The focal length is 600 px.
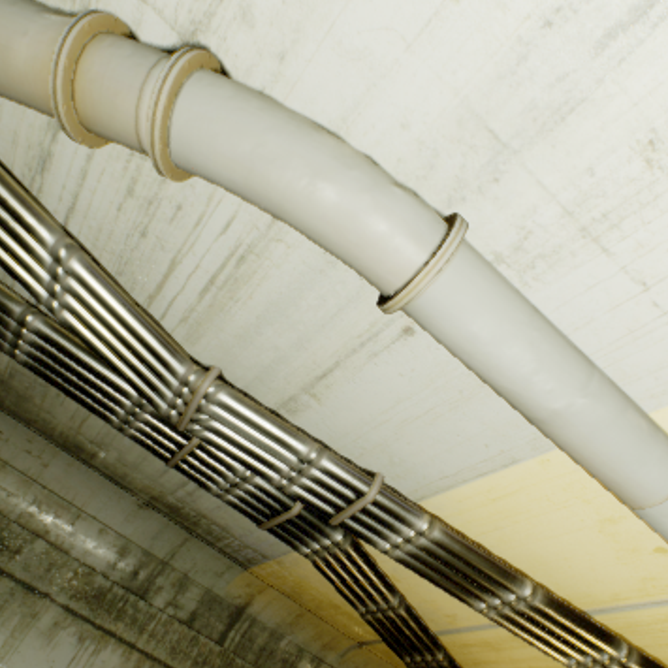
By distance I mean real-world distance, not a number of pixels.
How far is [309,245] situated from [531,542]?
166 cm

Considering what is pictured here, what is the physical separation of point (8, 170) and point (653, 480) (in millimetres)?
2400

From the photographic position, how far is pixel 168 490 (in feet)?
11.9

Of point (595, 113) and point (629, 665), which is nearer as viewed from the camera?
point (595, 113)

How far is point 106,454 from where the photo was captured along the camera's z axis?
361 centimetres

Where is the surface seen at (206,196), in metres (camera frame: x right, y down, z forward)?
(-0.40, -0.42, 2.01)

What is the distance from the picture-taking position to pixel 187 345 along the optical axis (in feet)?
8.44

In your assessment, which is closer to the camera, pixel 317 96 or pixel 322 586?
pixel 317 96

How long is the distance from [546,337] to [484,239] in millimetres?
327

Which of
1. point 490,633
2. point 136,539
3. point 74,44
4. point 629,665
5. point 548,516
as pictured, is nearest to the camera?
point 74,44

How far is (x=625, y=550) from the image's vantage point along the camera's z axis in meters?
2.36

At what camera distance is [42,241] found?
88.0 inches

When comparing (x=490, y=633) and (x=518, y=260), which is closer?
(x=518, y=260)

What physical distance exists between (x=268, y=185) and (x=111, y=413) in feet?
6.13

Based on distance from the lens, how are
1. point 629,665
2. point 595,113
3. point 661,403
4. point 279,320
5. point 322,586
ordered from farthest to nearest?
1. point 322,586
2. point 629,665
3. point 279,320
4. point 661,403
5. point 595,113

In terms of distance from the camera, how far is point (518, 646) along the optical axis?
3.30 meters

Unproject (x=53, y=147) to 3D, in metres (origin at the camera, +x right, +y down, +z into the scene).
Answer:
(-0.92, -0.60, 2.13)

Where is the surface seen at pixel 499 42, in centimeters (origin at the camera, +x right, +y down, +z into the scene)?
(37, -63, 139)

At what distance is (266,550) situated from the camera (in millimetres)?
3696

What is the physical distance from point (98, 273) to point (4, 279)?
0.72 m

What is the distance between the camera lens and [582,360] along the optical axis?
1660 millimetres

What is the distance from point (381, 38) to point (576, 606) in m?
2.64

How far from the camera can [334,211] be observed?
4.98ft
